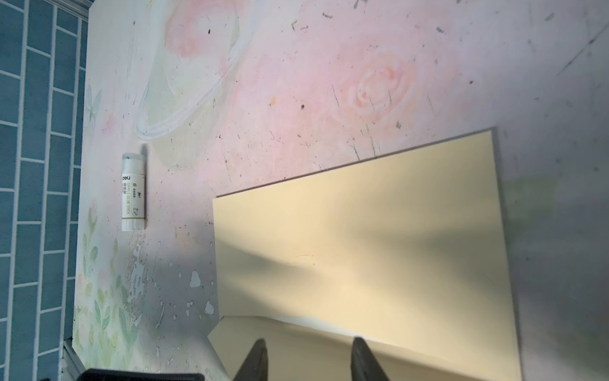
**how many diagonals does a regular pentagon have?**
A regular pentagon has five diagonals.

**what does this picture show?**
A gripper is over a worn, floral-patterned table with a folded cream sheet and a white glue stick on it, and blue brick-like tiles along the left.

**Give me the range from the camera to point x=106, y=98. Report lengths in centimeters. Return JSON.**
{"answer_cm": 47.4}

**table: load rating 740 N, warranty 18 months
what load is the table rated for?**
The table is rated for 740 N.

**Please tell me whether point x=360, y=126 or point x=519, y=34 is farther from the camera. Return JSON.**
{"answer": "point x=360, y=126"}

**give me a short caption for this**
Glue stick and cream paper on a floral tabletop

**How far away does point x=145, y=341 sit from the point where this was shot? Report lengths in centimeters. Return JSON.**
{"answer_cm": 31.7}

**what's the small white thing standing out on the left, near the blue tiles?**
It's a glue stick.

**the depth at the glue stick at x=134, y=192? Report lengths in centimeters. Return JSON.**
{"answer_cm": 32.7}

